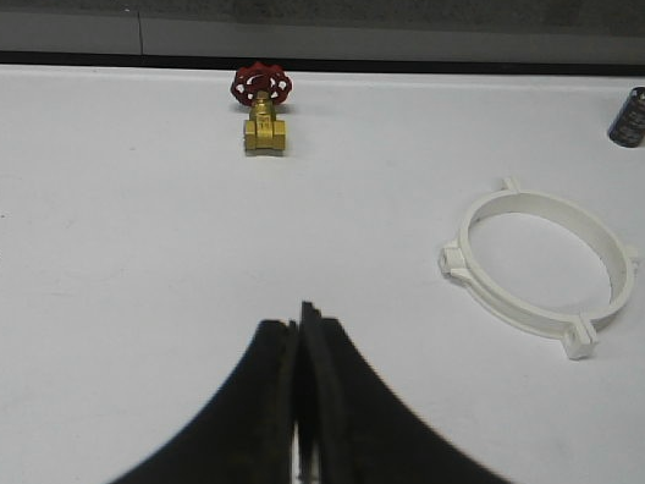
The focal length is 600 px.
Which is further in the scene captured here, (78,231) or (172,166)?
(172,166)

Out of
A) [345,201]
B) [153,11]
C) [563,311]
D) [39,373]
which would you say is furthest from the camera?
[153,11]

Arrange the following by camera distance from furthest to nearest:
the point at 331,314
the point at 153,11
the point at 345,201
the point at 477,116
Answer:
the point at 477,116 > the point at 153,11 > the point at 345,201 > the point at 331,314

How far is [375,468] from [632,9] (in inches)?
24.75

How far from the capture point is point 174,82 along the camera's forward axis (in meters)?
0.54

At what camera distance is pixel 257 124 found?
48.4 cm

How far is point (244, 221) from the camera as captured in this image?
44.1 cm

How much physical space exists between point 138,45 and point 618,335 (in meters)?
0.46

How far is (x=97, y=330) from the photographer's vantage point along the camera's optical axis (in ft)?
1.20

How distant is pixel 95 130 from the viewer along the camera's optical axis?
0.49 metres

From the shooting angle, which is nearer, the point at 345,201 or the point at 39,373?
the point at 39,373

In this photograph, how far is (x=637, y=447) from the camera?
0.36 m

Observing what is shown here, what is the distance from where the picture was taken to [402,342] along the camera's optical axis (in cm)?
38.7

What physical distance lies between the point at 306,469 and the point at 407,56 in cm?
53.0

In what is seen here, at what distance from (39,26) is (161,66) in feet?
0.36

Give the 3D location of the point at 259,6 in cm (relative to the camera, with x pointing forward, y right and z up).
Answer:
(52.6, -5.6, 20.9)

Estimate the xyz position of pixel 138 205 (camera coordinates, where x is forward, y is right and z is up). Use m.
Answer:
(0.438, -0.136, 0.027)

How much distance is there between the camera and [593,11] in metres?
0.57

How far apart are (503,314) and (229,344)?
0.602ft

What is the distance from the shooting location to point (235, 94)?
514mm

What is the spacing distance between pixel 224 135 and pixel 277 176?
0.07 metres

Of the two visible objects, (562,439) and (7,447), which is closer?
(7,447)

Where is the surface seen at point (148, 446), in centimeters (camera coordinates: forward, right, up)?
(32.4, -9.4, -11.0)
